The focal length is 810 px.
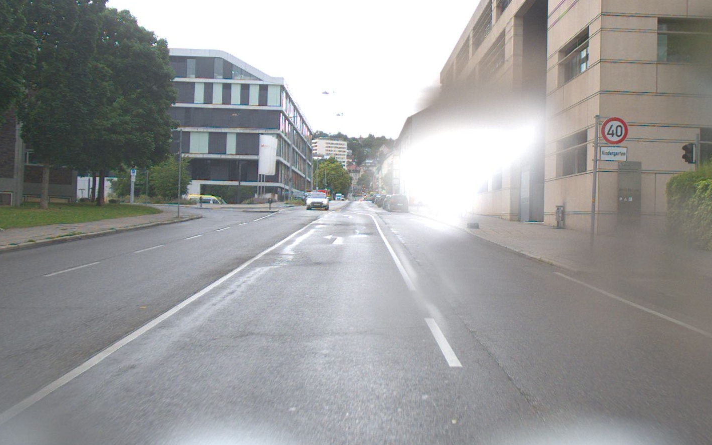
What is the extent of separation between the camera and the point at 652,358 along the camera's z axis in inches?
306

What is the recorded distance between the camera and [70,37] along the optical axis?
42589 millimetres

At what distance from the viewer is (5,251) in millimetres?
20586

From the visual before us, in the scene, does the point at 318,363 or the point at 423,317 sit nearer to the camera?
the point at 318,363

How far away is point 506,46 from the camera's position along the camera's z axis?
53.6m

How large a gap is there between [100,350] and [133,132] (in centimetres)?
4456

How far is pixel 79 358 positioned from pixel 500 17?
2151 inches

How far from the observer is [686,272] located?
1698 centimetres

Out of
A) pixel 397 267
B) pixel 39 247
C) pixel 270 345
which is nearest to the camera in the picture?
pixel 270 345

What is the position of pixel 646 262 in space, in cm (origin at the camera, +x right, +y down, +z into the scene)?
(672, 89, 1847)

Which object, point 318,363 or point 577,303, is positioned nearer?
point 318,363

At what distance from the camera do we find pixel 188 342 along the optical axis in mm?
8244

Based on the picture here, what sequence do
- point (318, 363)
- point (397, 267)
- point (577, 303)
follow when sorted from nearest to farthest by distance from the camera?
point (318, 363)
point (577, 303)
point (397, 267)

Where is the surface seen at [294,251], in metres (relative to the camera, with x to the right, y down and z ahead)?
(-1.58, 0.70, 21.02)

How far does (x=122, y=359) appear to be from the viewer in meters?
7.45

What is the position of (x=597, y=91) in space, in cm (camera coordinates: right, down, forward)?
(983, -507, 3231)

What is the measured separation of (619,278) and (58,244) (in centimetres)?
1559

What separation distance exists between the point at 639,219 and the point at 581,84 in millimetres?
6691

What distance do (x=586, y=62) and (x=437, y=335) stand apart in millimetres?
29944

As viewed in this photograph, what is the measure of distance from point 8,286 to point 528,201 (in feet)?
124

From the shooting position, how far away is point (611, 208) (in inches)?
1256

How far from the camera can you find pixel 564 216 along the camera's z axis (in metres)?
37.3

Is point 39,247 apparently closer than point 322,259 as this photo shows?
No
